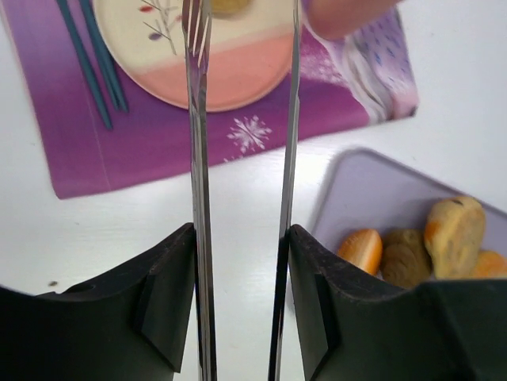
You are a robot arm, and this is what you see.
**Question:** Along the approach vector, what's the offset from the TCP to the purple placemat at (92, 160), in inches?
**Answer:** approx. 5.2 in

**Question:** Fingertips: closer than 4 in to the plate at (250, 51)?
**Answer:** no

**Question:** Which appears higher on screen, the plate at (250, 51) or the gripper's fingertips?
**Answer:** the plate at (250, 51)

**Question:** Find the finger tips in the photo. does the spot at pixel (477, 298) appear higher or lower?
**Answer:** lower

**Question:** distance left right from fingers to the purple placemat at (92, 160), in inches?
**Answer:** 6.0 in to the left

